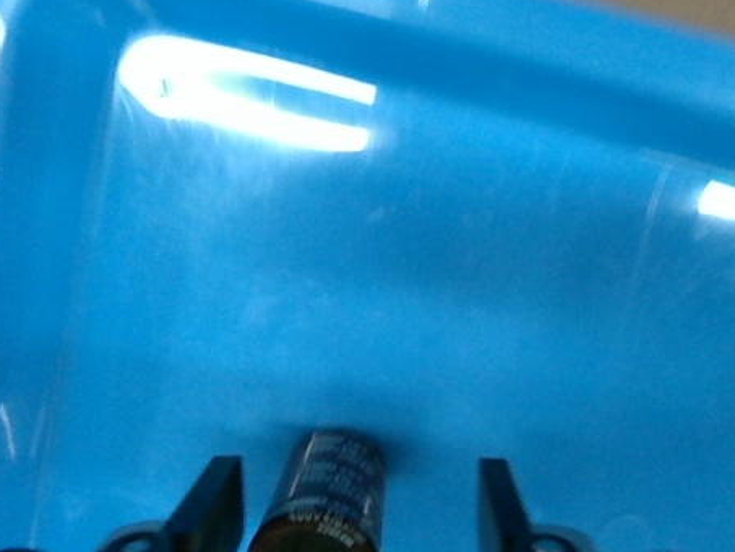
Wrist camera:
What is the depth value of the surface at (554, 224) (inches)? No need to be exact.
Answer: Roughly 7 inches.
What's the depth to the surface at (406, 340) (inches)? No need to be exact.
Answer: About 7 inches from the camera.
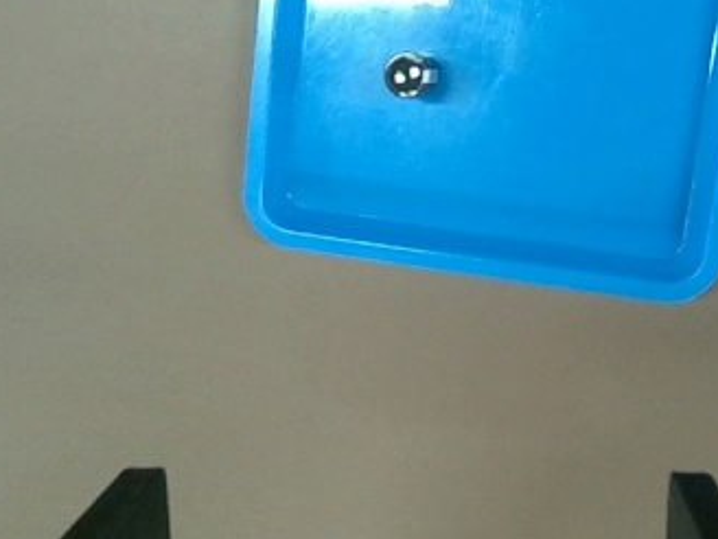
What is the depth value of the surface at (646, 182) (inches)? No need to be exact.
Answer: Roughly 23 inches.
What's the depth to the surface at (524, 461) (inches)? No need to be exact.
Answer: About 25 inches from the camera.
